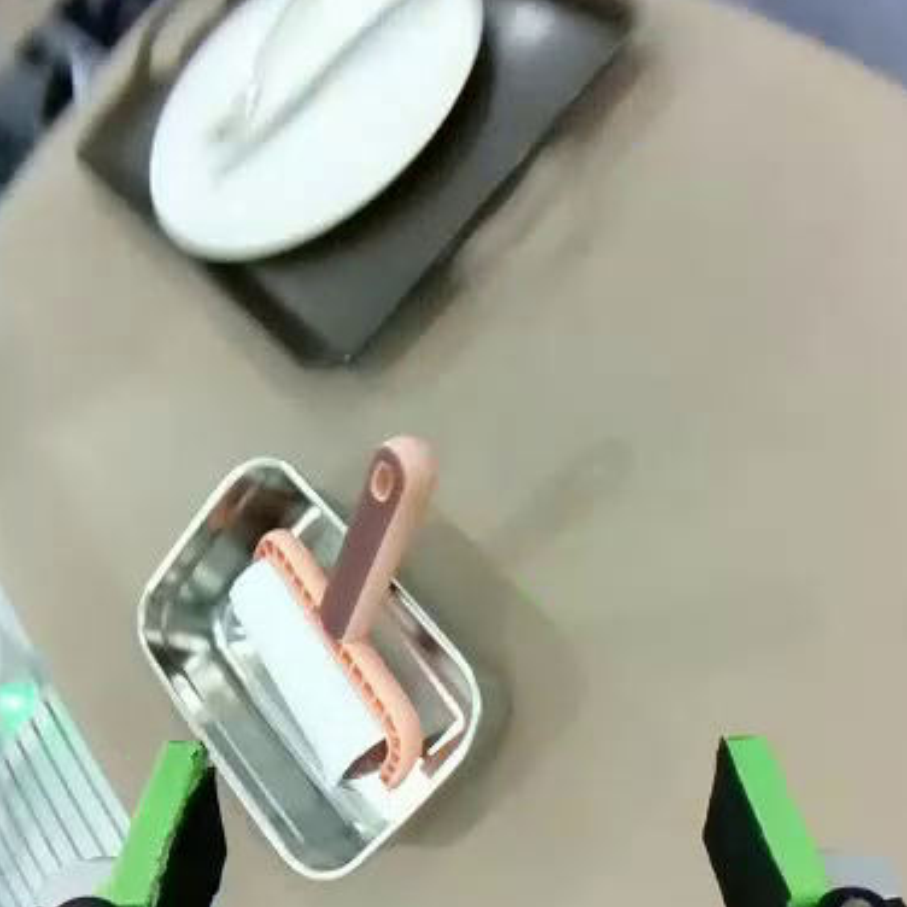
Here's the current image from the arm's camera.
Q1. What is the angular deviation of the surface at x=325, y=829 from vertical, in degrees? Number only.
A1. 9

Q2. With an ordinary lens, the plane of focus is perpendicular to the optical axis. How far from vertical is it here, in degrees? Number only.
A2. 59

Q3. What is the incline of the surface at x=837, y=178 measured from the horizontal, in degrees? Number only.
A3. 0

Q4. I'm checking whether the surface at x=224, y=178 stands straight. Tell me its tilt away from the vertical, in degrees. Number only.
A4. 87

